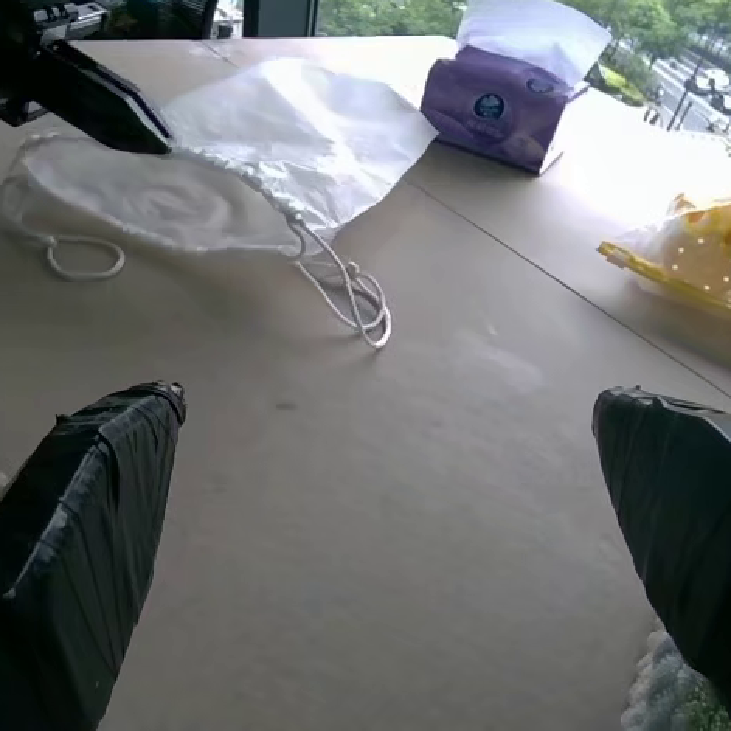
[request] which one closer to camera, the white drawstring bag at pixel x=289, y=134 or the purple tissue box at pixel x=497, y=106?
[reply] The white drawstring bag is nearer.
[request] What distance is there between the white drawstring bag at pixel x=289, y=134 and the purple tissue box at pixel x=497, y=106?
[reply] Close to 0.197 meters.
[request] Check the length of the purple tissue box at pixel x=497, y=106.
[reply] 0.120 meters, roughly.
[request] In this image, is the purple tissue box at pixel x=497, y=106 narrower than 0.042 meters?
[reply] no
